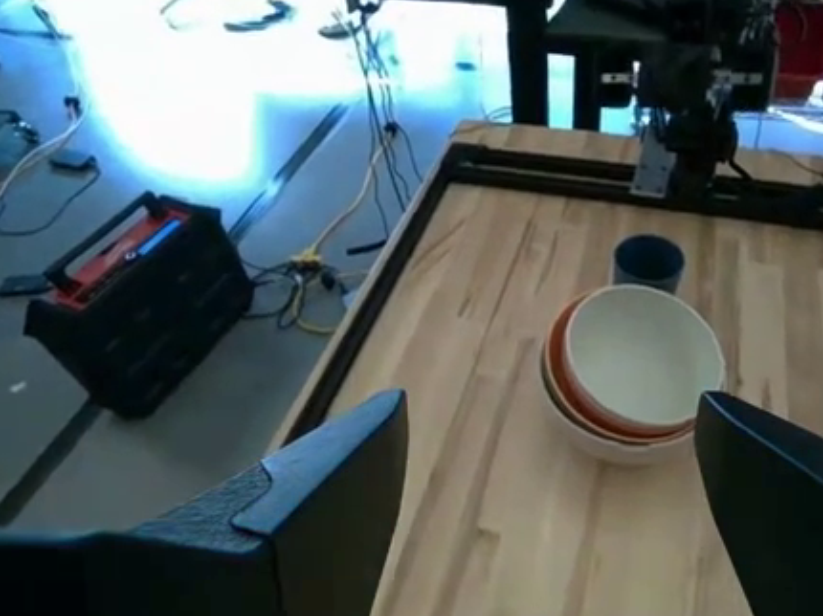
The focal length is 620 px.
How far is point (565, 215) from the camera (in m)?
0.936
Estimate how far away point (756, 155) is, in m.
0.999
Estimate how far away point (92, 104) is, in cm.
305.6
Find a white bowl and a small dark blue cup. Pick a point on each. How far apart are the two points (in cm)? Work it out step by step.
White bowl: pixel (645, 358), depth ≈ 61.4 cm
Small dark blue cup: pixel (649, 261), depth ≈ 71.9 cm
Offset in the image plane ≈ 11.1 cm
Depth offset = 71.9 - 61.4 = 10.5 cm
Distance = √(offset in the image plane² + depth offset²) = √(11.1² + 10.5²) = 15.3 cm
